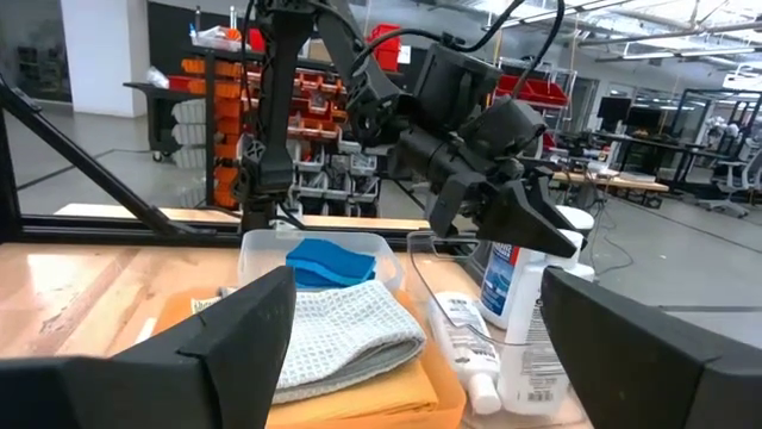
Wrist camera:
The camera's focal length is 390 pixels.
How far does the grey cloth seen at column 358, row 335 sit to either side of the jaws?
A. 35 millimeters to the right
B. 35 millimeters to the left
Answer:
B.
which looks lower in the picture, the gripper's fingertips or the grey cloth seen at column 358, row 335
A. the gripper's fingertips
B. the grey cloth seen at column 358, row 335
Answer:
B.
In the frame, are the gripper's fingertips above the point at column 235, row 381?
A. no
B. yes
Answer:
B.
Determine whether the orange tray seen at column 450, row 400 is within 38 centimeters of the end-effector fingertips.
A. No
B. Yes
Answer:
B.
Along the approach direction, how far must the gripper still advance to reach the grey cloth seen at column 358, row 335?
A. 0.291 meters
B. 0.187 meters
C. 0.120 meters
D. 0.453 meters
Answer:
B.
